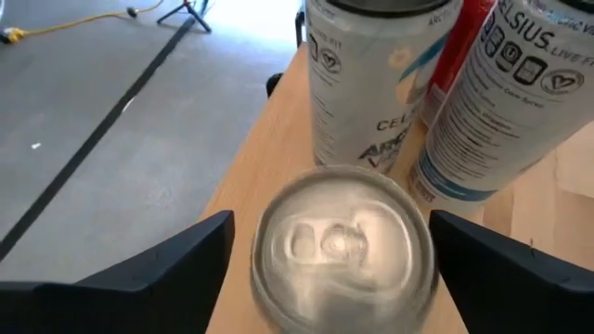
finger alignment to the can at column 376, row 40:
right 1.5 centimeters, up 6.2 centimeters
approach-axis distance from fingertips to the can at column 376, row 40:
0.9 centimeters
